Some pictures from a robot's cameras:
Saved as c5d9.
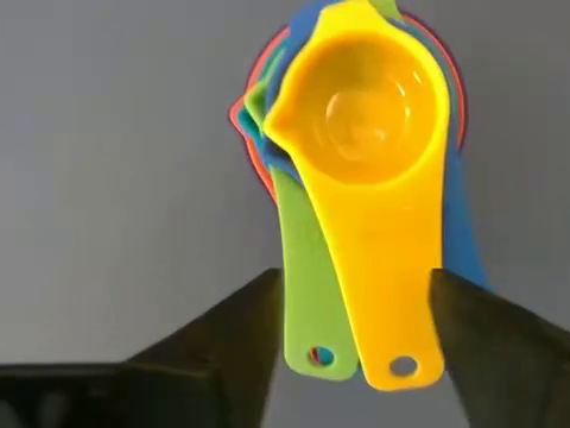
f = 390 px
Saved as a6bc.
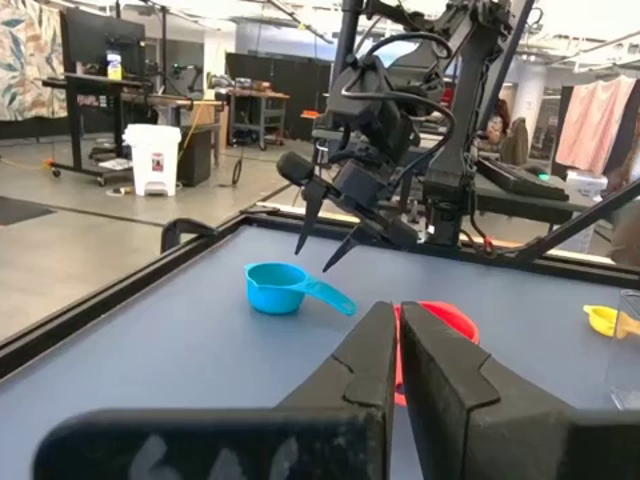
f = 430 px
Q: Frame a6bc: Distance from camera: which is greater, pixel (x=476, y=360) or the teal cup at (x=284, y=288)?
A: The teal cup at (x=284, y=288), I'd say.
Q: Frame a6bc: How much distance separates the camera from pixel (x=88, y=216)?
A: Somewhere near 363.4 cm.
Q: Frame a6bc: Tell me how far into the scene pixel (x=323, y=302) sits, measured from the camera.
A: Around 54.2 cm.
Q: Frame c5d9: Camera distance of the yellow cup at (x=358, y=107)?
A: About 12.1 cm.
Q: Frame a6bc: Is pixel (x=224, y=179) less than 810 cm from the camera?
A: yes
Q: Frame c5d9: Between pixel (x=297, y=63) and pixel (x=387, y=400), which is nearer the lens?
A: Pixel (x=297, y=63), by the look of it.
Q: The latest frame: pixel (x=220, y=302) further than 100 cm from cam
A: no
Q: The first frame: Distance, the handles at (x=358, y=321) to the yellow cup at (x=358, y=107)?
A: It's about 6.9 cm.
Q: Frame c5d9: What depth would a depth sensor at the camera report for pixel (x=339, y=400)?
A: Close to 19.7 cm.
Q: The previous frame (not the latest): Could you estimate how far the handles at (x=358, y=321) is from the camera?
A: It's roughly 12.3 cm from the lens.
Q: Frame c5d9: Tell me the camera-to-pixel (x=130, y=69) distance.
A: Approximately 21.2 cm.
